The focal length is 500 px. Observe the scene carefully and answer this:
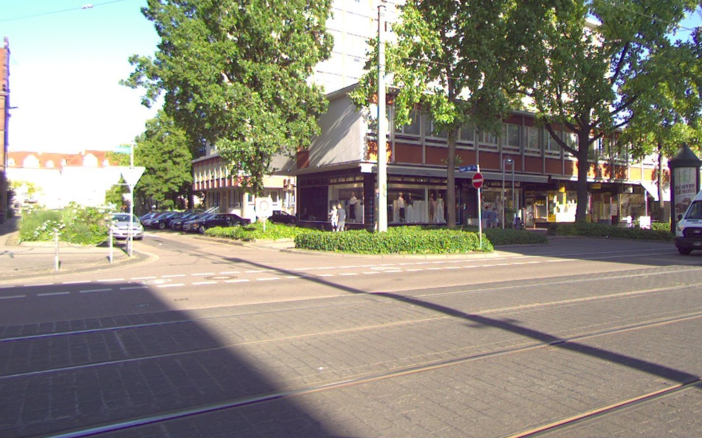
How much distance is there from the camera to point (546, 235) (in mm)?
26280

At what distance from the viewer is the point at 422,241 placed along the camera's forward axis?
1897cm

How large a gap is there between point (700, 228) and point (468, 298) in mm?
15270

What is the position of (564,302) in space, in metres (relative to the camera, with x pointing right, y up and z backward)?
(3.53, -1.33, -8.34)

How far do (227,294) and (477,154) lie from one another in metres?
25.0

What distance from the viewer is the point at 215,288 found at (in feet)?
35.0

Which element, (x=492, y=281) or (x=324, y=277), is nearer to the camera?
(x=492, y=281)

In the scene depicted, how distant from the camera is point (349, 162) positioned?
29903 mm

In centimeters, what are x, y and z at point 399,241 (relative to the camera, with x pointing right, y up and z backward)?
(184, -83, -1895)

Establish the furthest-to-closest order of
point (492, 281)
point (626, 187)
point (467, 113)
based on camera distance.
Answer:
point (626, 187)
point (467, 113)
point (492, 281)

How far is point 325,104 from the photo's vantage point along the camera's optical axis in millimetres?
29728

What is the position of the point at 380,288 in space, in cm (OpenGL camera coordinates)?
(62, -140, -1054)

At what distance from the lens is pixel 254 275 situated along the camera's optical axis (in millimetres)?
12872

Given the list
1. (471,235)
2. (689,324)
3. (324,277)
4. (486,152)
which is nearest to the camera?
(689,324)

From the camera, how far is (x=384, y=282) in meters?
11.5

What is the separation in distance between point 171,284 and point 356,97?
14658 mm

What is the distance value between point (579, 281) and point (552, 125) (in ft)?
94.9

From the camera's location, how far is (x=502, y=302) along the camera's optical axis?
327 inches

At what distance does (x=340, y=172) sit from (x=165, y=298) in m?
23.3

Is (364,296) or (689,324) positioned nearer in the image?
(689,324)

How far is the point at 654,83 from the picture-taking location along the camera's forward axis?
32087mm

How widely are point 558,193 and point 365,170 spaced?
1098 inches

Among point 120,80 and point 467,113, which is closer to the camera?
point 467,113
